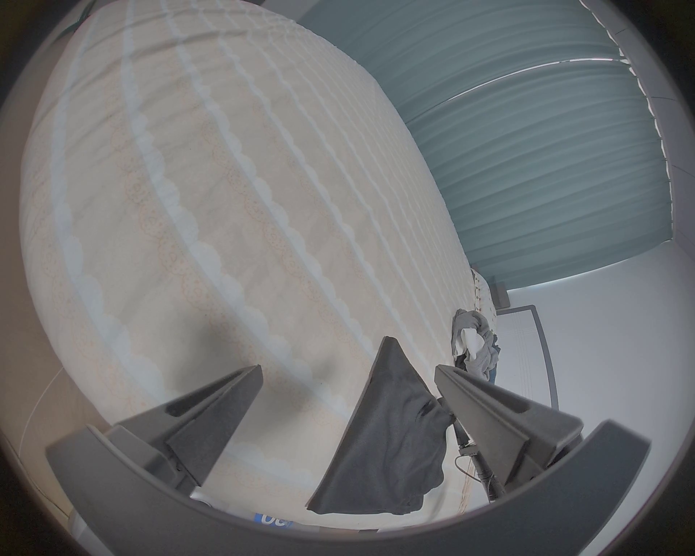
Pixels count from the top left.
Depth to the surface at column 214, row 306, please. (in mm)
109 mm.
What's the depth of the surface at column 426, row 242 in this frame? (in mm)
489 mm.
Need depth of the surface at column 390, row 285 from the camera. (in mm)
281 mm.
